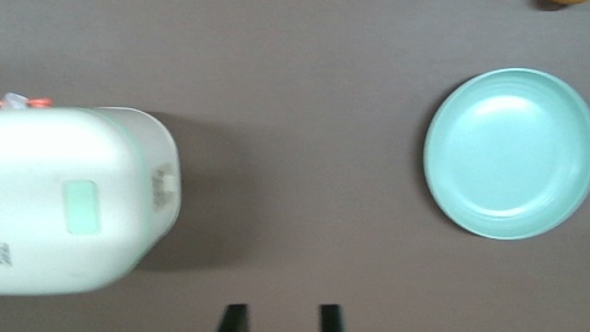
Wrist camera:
1. need width of the button at (82, 206)
27 millimeters.
2. How long is the button at (82, 206) from one end to the other?
45 millimeters.
3. camera to the cooker at (45, 198) distance pls
378 millimeters.
4. How far is the cooker at (45, 198) to the button at (82, 206)?
29 millimeters.
